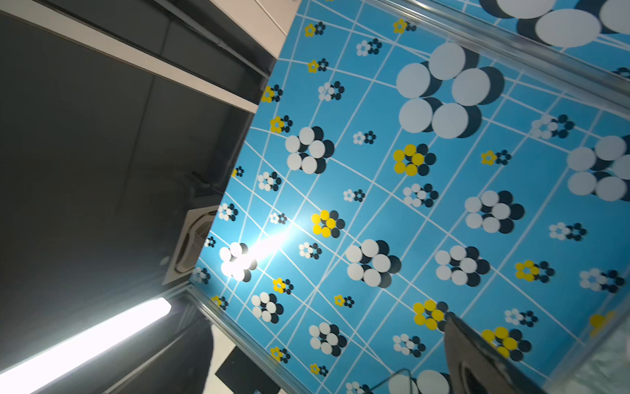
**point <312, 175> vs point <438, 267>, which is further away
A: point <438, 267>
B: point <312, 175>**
B

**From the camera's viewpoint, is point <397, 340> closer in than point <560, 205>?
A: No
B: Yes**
A

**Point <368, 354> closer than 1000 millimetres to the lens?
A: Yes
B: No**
A

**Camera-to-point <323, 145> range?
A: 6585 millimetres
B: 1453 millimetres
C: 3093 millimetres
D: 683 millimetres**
D

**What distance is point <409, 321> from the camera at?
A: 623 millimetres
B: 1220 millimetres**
A

